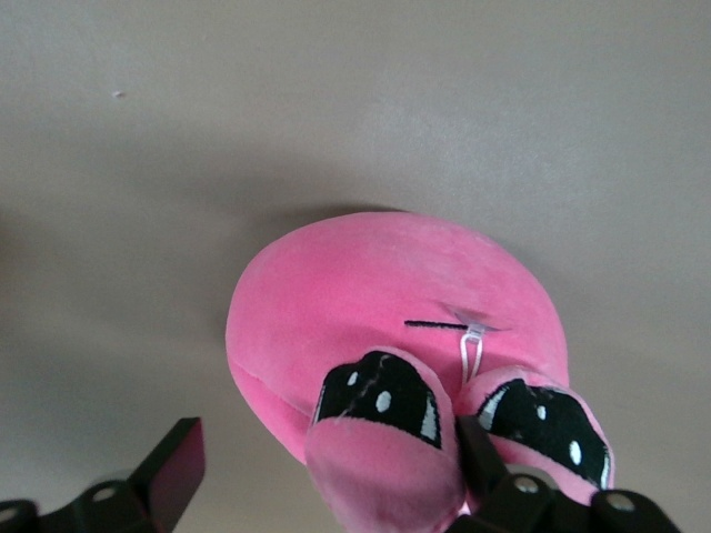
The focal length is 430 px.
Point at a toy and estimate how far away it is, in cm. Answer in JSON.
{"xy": [379, 327], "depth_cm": 19.0}
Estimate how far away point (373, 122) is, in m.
0.266
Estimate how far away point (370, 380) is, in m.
0.151
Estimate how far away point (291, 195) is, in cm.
27.9
